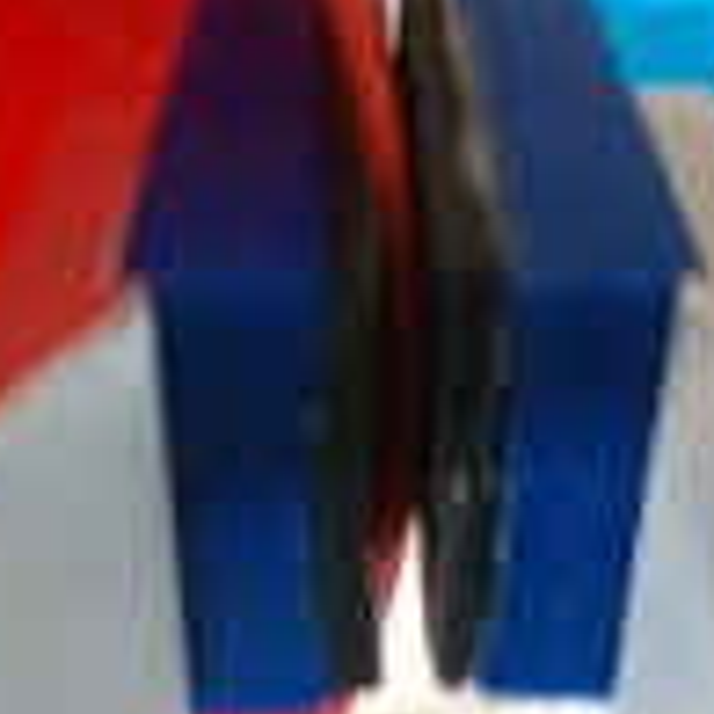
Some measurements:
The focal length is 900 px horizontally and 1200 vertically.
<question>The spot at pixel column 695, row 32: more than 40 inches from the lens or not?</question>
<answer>No</answer>
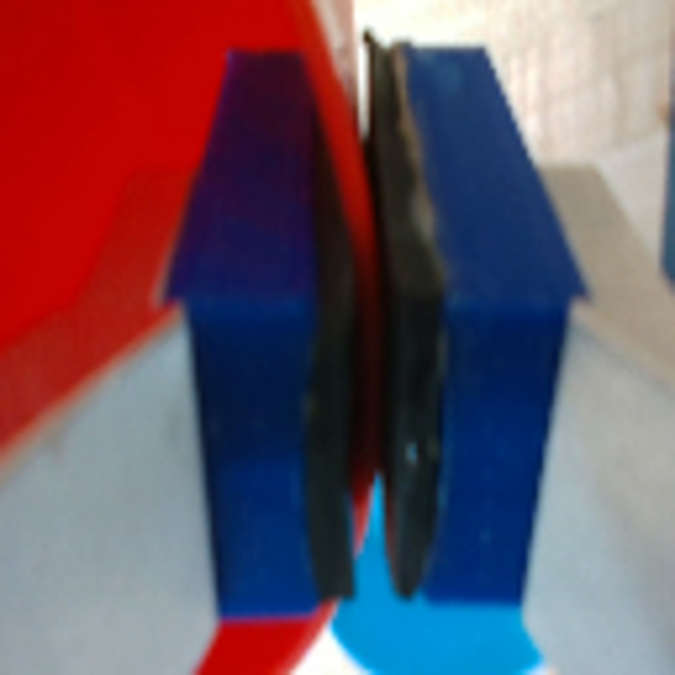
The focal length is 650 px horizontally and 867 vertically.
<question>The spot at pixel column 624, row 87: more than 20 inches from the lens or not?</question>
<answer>No</answer>
